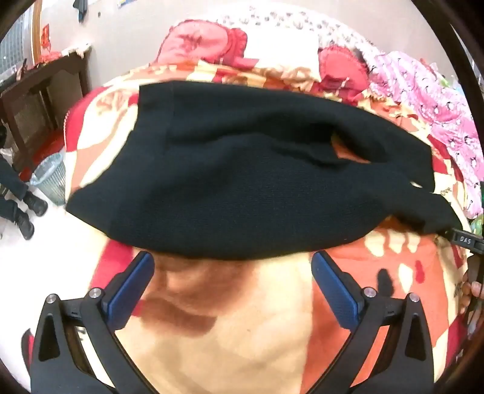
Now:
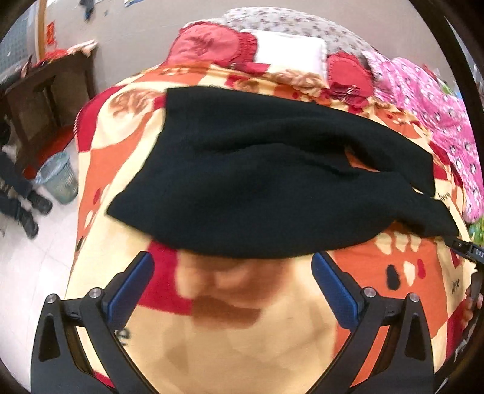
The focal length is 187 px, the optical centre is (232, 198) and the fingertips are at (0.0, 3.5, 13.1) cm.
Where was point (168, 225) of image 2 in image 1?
[131, 222]
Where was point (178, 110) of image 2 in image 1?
[152, 105]
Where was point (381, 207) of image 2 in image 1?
[374, 202]
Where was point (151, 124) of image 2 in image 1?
[124, 120]
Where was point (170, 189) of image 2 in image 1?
[136, 186]
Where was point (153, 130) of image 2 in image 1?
[126, 126]
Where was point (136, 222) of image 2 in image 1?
[96, 219]
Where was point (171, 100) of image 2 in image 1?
[145, 95]
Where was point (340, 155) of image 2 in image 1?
[326, 145]
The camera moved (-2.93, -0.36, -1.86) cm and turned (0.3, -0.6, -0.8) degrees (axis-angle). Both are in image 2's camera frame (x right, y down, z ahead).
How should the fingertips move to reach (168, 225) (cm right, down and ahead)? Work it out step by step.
Match in image 1: (131, 222)
Lens distortion: too large to triangulate
Depth by eye ≈ 14.5 cm
Right of the camera ≈ -5.2 cm
Down from the camera ≈ 2.2 cm
From the fingertips = (right, down, depth) − fingertips = (-5.2, 2.2, 14.5) − (0.0, 3.5, 13.1) = (-5.2, -1.3, 1.4) cm
If I closed now, would that point be between the fingertips? no
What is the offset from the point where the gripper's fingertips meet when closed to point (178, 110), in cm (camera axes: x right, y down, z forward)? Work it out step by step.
Match in image 1: (152, 105)
Lens distortion: too large to triangulate
Depth by eye ≈ 24.8 cm
Right of the camera ≈ -8.0 cm
Down from the camera ≈ -13.0 cm
From the fingertips = (right, down, depth) − fingertips = (-8.0, -13.0, 24.8) − (0.0, 3.5, 13.1) = (-8.0, -16.5, 11.7) cm
If I closed now, would that point be between the fingertips? no
